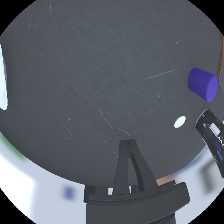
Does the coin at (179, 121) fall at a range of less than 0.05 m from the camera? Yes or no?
No.
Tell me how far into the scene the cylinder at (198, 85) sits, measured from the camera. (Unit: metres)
~0.049 m.
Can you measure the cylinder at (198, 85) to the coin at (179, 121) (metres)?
~0.069 m.
